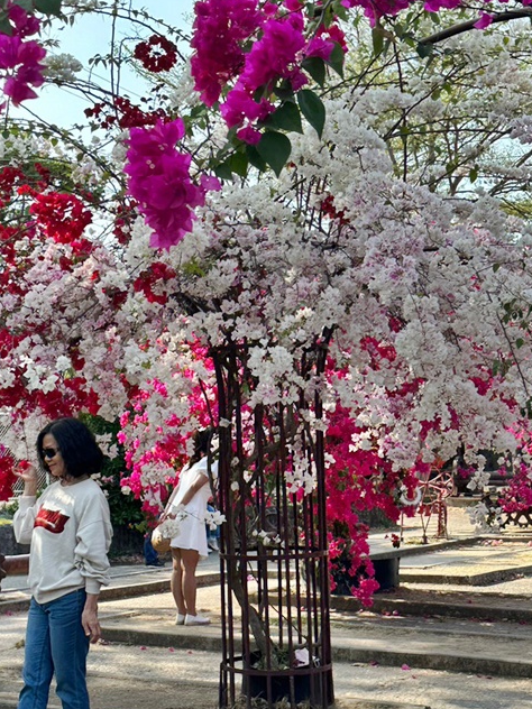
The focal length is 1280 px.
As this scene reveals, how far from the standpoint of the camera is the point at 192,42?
431 centimetres

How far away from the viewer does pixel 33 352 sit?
7005mm

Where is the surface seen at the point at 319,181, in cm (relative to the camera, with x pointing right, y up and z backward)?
(29, 94, -692)

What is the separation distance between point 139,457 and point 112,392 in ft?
1.47

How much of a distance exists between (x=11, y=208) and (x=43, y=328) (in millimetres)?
1423

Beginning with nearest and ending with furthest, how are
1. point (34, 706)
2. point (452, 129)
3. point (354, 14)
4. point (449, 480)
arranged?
point (34, 706)
point (452, 129)
point (354, 14)
point (449, 480)

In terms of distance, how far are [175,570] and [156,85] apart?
579cm

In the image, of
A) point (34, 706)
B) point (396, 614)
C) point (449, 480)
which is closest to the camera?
point (34, 706)

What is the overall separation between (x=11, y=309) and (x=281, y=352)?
178cm

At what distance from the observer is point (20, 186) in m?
8.08

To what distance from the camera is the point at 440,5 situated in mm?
6001

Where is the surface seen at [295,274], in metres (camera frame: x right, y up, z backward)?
(0.16, 0.43, -6.81)

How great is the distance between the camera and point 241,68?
4.21 m

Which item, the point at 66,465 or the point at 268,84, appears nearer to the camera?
the point at 268,84

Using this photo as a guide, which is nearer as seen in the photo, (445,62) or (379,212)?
(379,212)

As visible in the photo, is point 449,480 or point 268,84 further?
point 449,480

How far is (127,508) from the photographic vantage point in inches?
764

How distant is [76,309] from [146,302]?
1.73 ft

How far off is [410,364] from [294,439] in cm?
95

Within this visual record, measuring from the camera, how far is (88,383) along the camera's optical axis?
7.19 metres

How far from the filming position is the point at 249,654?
736 centimetres

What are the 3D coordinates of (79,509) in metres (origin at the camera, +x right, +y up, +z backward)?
(-0.89, -0.74, -6.08)

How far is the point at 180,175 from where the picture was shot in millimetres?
3695
